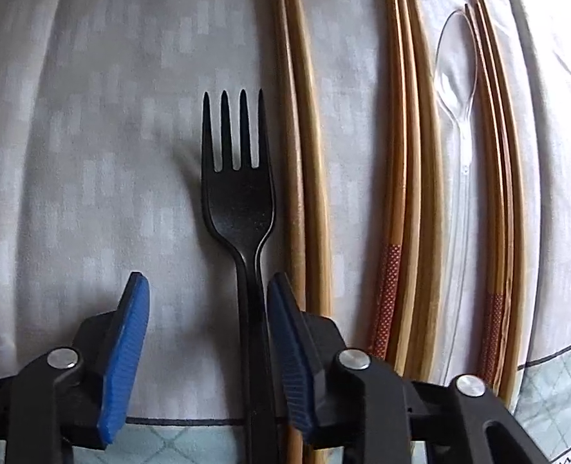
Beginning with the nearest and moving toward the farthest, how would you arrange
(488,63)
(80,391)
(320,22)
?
(80,391) < (320,22) < (488,63)

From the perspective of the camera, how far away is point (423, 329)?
157 millimetres

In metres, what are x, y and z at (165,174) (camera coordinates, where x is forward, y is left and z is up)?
(0.135, 0.042, 0.020)

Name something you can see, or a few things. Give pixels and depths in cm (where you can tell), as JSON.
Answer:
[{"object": "black plastic fork", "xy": [235, 203], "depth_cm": 13.8}, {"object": "clear spoon", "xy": [458, 88]}]

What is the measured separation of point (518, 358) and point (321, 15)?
19.4cm

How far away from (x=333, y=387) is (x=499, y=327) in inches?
4.97

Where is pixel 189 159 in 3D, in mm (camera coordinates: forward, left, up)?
(137, 34, 26)

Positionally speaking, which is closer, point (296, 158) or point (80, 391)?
point (80, 391)

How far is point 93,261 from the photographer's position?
0.418 feet

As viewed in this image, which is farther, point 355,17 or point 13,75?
point 355,17

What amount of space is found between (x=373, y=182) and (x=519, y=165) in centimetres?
8.6

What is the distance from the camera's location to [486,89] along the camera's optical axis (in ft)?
0.566

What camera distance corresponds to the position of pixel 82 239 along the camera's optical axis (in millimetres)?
126

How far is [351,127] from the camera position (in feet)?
0.504

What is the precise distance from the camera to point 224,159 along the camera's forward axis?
5.38 inches

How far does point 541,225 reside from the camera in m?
0.183

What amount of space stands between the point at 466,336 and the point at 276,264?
9.8cm

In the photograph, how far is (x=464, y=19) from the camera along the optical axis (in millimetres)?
174
